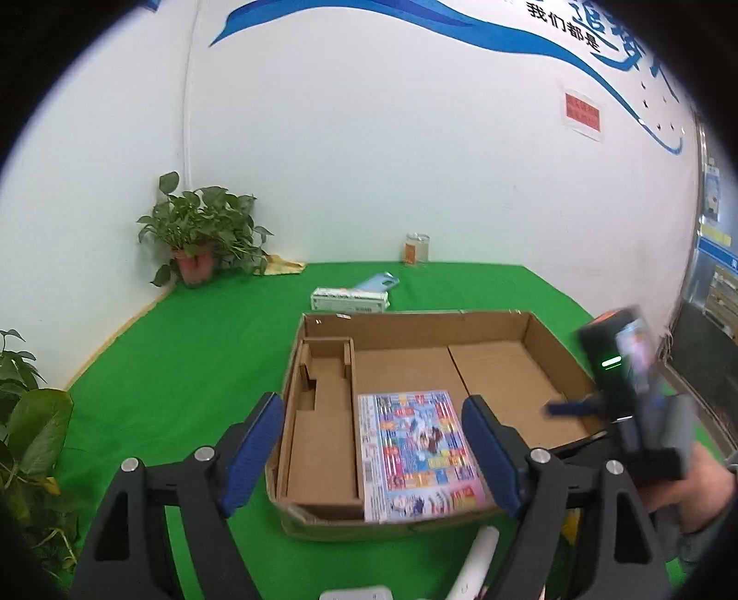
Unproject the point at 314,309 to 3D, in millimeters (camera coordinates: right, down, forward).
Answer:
(-132, -22, 663)

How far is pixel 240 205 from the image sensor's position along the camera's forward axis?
2.594ft

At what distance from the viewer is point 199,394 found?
15.81 inches

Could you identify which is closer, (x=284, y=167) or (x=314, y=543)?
(x=314, y=543)

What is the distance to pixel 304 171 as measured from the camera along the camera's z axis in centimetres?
85.2

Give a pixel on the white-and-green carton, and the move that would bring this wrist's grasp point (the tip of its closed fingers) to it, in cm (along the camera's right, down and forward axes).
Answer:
(349, 299), offset (-4.6, -7.8, 51.5)

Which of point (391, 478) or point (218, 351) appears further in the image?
point (218, 351)

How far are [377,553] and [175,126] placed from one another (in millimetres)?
1242

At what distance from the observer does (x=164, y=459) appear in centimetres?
27.7

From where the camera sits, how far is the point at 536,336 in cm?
47.9

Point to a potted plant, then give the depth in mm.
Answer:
(203,236), 724 mm

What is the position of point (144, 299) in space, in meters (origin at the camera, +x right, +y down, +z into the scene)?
(-0.710, -0.059, 0.682)

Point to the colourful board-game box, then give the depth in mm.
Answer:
[418,455], 285 mm

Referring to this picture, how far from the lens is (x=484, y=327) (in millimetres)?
501

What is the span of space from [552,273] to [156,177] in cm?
159.3

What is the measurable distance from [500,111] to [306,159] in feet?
2.385

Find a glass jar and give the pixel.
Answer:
[416, 249]

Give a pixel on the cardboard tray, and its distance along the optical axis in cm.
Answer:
(549, 344), 44.1 cm

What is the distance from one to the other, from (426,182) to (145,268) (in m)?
0.982

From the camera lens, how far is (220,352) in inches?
20.13

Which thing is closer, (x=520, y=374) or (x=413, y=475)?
(x=413, y=475)

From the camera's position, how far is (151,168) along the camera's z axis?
0.608 metres
